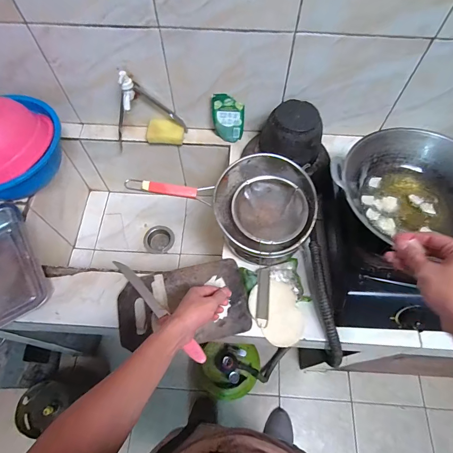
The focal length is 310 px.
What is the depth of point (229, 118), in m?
0.855
